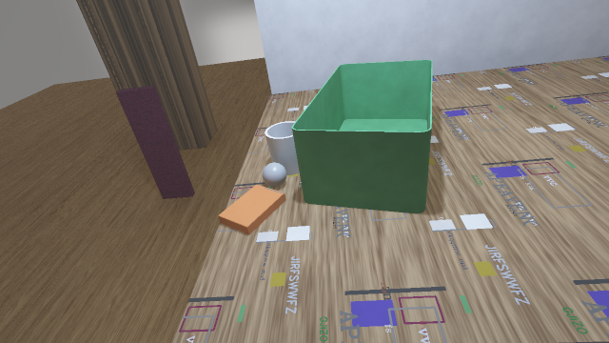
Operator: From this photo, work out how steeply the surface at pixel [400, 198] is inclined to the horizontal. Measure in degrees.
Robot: 90
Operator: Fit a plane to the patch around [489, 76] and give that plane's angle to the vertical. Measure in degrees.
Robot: 90
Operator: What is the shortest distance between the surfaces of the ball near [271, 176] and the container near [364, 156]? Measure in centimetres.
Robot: 4
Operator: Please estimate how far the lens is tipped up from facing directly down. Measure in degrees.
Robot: 58
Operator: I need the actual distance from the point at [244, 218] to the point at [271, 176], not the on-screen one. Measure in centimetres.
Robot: 10
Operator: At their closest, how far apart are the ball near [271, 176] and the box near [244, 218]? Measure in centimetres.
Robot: 1
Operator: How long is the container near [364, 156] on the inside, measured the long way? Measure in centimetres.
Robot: 32
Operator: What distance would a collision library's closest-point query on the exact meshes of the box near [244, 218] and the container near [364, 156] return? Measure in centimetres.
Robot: 3
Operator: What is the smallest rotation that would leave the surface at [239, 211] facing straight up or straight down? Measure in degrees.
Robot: 0
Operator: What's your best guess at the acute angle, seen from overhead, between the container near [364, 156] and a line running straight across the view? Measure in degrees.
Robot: 72
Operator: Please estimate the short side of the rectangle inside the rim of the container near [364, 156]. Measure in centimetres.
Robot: 18
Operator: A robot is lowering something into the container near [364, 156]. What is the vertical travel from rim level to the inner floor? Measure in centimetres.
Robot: 13
